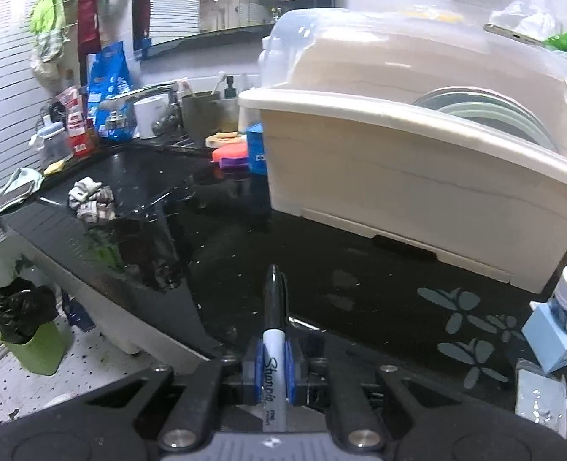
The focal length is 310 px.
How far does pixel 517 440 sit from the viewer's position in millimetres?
41

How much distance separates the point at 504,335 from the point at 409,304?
0.340 ft

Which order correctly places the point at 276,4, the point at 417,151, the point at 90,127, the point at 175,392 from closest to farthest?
the point at 175,392
the point at 417,151
the point at 276,4
the point at 90,127

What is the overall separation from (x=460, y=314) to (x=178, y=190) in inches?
17.33

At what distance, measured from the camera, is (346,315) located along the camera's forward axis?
26.0 cm

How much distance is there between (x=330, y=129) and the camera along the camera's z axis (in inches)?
11.59

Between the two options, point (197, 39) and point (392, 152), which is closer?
point (392, 152)

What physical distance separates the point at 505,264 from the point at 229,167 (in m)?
0.46

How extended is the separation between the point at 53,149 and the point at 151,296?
72.1 cm

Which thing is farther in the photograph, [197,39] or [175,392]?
[197,39]

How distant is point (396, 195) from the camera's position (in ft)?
0.99

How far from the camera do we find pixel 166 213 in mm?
424

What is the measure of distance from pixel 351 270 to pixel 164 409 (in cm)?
26.4

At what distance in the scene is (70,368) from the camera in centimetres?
95.5

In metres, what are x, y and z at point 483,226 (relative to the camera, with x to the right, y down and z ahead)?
(0.196, -0.010, 0.264)

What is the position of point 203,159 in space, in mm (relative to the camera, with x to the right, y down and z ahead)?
(-164, -149, 623)

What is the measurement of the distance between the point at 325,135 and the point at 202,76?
1.746 feet

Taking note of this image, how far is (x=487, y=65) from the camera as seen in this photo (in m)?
0.26

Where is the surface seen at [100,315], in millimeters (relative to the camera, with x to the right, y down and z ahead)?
(-215, 95, 313)

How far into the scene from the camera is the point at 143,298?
0.906ft

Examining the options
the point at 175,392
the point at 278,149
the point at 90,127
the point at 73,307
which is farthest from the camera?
the point at 73,307

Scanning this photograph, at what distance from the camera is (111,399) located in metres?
0.06

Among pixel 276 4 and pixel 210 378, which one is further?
pixel 276 4
